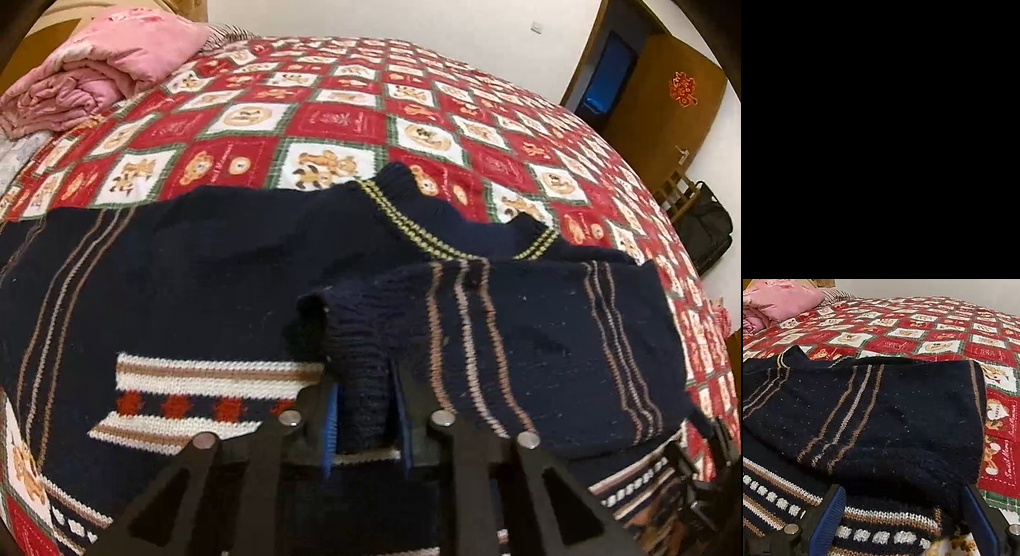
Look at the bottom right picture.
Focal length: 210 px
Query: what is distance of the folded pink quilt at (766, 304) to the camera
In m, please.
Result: 0.696 metres
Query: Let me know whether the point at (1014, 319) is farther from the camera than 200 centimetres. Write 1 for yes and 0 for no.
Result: 0
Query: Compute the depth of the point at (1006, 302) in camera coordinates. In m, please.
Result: 1.456 metres
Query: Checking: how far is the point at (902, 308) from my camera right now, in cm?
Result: 75.8 centimetres
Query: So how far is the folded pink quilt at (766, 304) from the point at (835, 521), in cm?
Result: 95.0 centimetres
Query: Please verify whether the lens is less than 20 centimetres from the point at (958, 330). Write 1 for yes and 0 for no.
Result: 0
